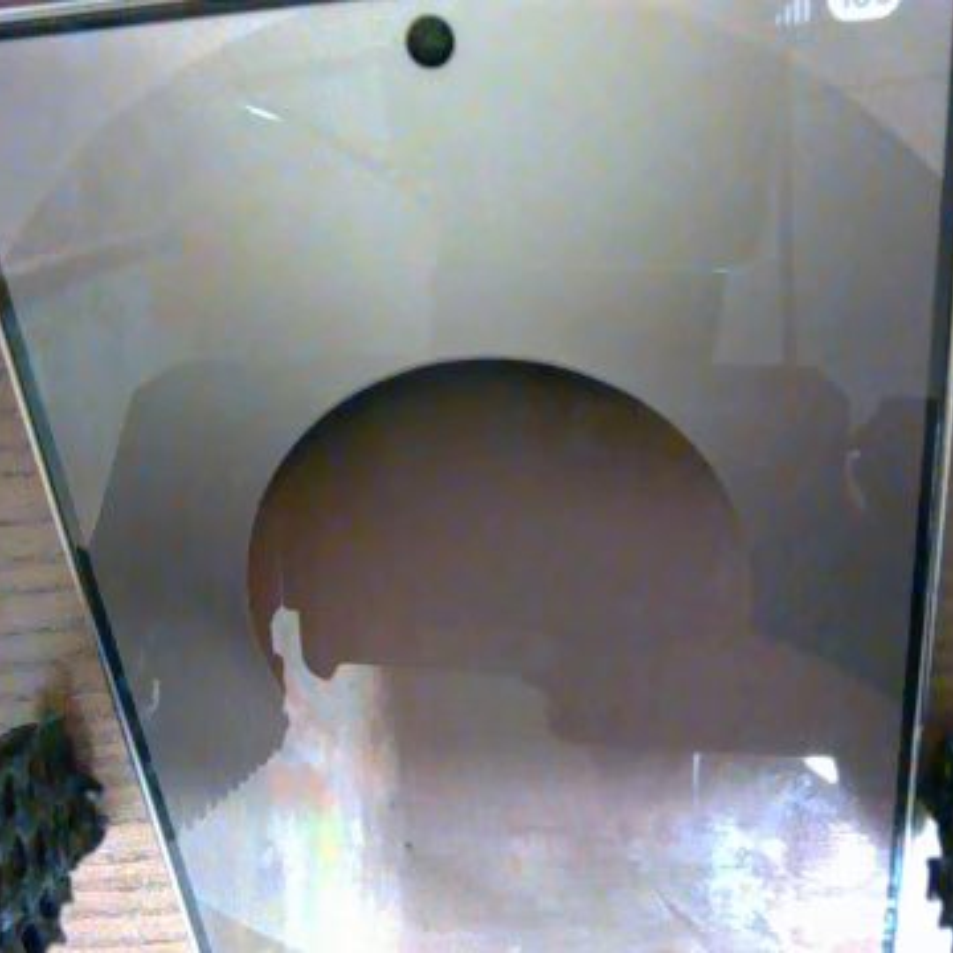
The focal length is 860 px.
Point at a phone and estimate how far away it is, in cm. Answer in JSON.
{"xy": [472, 279], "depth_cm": 7.0}
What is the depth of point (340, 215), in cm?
6.8
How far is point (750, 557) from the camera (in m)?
0.08
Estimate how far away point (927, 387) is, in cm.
7.4
